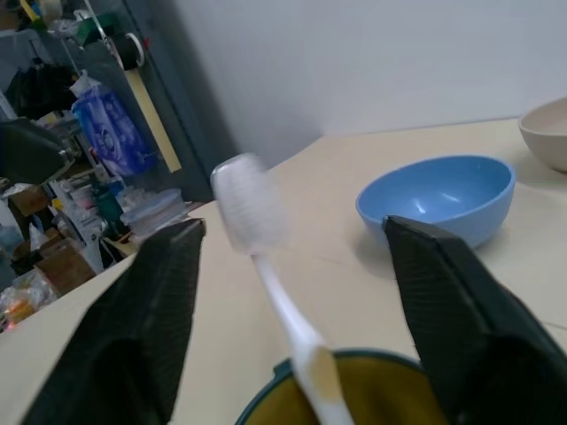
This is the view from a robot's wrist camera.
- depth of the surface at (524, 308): 6 cm.
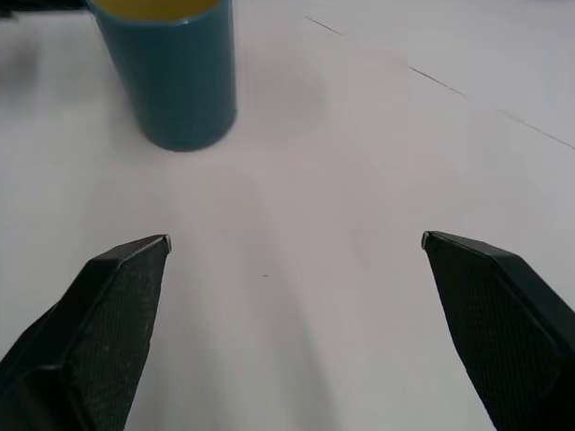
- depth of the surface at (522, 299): 7 cm.
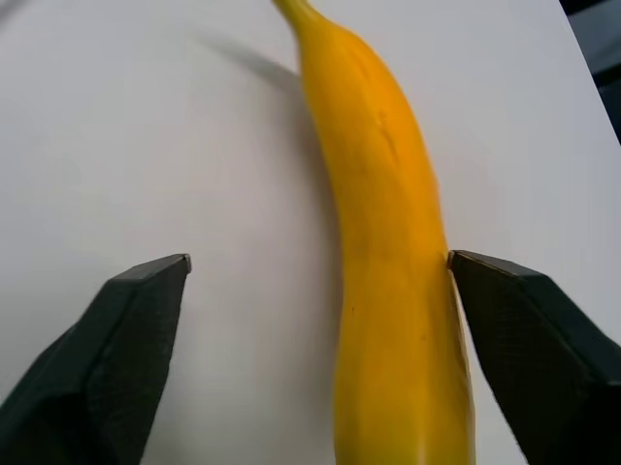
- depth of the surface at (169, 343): 9 cm.
